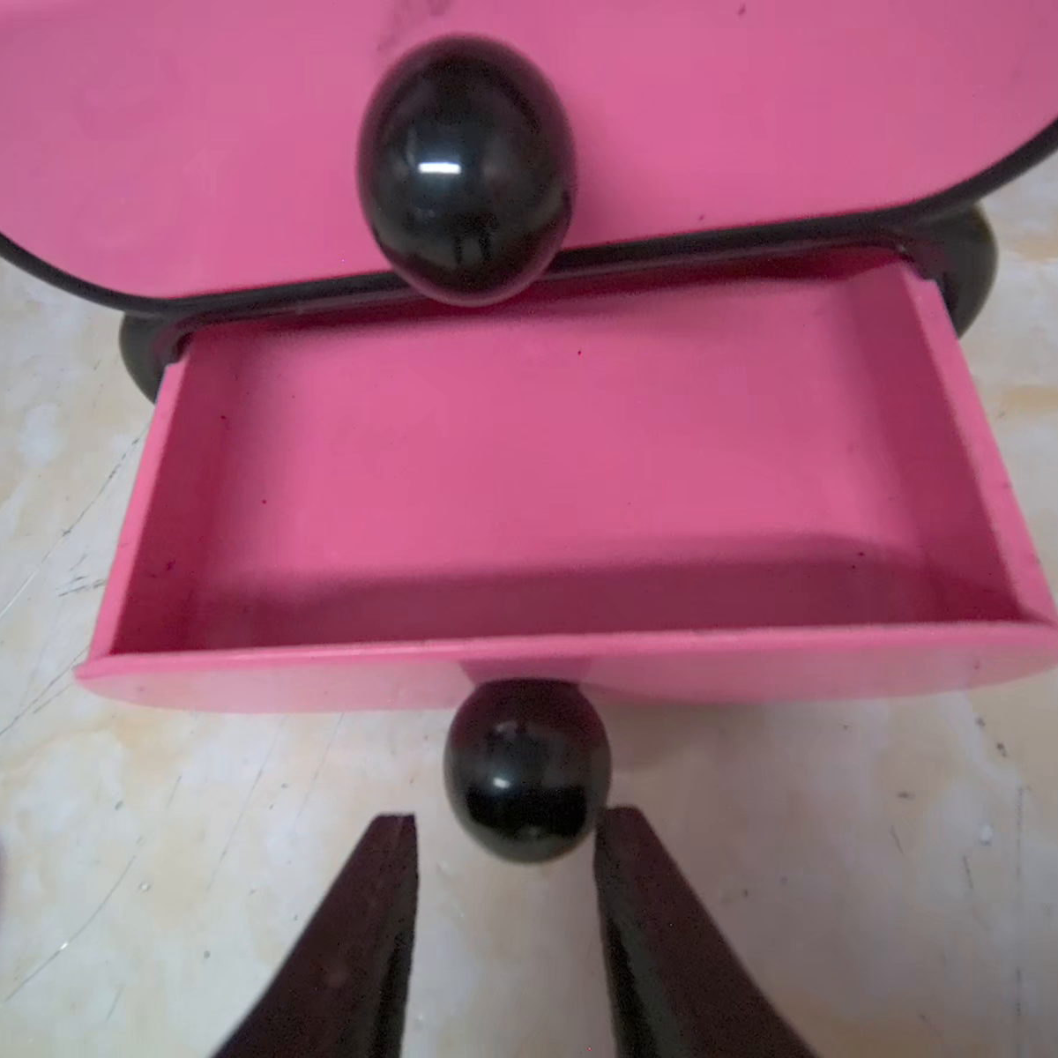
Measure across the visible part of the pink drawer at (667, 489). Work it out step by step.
Physical size ≈ 17.8 cm
Opposite edges: (122, 531), (1000, 464)
Size in pixels = sqrt((1000 - 122)^2 + (531 - 464)^2) = 881 px
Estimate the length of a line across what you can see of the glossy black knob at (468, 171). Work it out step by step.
Physical size ≈ 3.1 cm
Opposite edges: (357, 171), (575, 171)
Size in pixels = 575 - 357 = 218 px
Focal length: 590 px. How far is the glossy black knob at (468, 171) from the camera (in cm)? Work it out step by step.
Distance from the camera = focal length * physical size / size in pixels = 590 * 3.1 / 218 = 8.4 cm
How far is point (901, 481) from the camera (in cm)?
13.0
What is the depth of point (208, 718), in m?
0.161
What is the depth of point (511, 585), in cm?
14.5
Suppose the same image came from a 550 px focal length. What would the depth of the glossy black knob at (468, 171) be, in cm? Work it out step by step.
Distance from the camera = focal length * physical size / size in pixels = 550 * 3.1 / 218 = 7.8 cm
